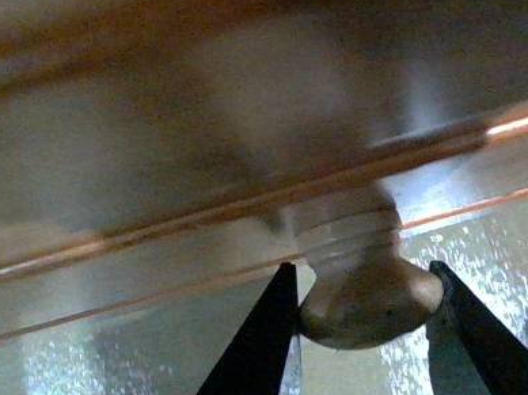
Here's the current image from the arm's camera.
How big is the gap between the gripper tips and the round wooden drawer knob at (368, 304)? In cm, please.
1.8
